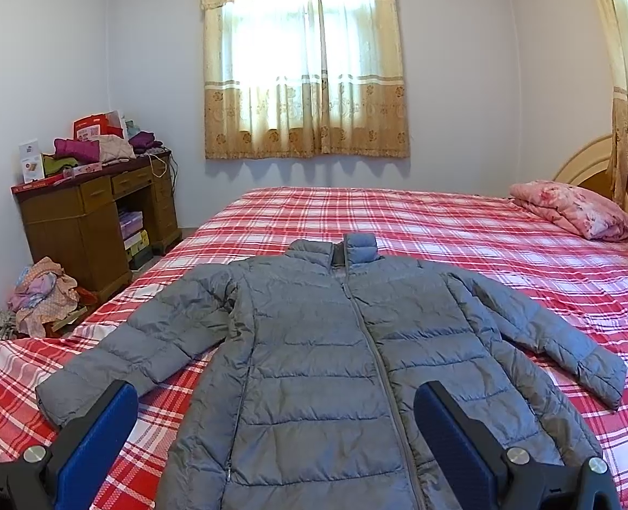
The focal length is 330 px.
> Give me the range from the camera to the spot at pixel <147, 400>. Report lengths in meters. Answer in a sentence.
The distance between the lens and the spot at pixel <147, 400> is 0.398 m.
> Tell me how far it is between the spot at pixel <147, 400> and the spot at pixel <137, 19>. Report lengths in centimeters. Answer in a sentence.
The straight-line distance between the spot at pixel <147, 400> and the spot at pixel <137, 19> is 326.6 cm.
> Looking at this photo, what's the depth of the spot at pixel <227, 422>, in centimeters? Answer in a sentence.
Seen from the camera, the spot at pixel <227, 422> lies at a depth of 34.4 cm.
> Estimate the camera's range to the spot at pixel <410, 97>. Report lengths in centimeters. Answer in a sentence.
The camera sees the spot at pixel <410, 97> at a depth of 235.8 cm.
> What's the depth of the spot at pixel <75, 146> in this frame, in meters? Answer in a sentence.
The spot at pixel <75, 146> is at a depth of 1.696 m.
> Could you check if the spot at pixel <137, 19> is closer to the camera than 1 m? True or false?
False.
